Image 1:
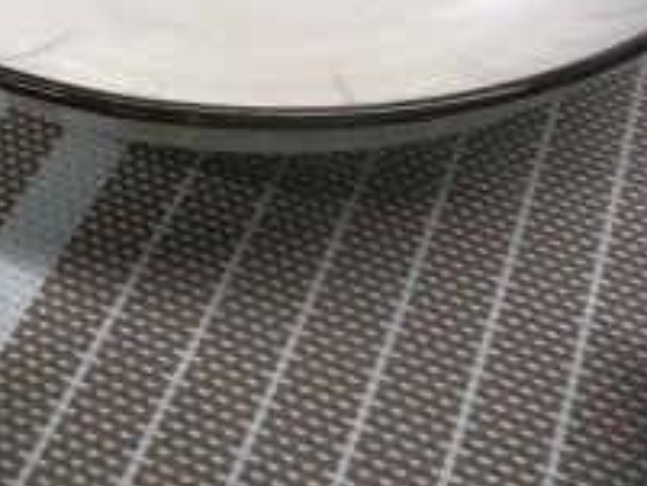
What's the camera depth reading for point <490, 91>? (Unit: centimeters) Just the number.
8.2

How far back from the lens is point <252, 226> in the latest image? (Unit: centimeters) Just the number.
10.8

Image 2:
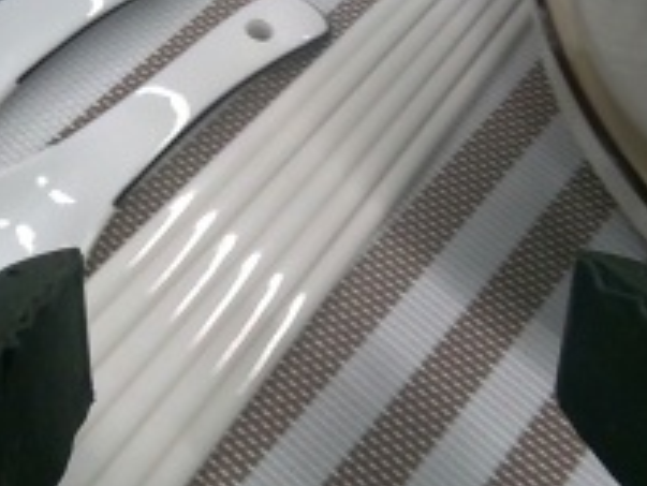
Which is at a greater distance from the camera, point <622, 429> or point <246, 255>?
point <246, 255>

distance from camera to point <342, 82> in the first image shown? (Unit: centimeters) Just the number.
11.0

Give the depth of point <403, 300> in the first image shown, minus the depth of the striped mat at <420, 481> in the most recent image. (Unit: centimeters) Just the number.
-2.7

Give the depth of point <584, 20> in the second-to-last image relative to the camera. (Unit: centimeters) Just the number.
11.4

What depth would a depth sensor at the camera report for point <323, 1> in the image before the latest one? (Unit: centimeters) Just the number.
12.4

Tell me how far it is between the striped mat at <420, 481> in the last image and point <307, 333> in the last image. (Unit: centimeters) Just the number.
3.5

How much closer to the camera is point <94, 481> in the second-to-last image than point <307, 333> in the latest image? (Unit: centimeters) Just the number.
5.1

